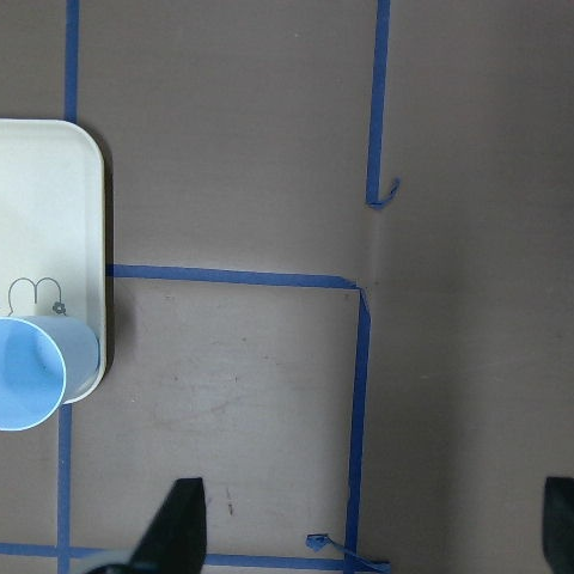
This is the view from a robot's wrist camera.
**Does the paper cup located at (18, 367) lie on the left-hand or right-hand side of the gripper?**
Left, I think.

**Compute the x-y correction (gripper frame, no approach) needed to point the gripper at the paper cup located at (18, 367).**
The gripper should go 25.9 centimetres to the left and 3.3 centimetres down.

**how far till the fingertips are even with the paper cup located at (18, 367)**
Roughly 26.2 centimetres ahead of the tips.

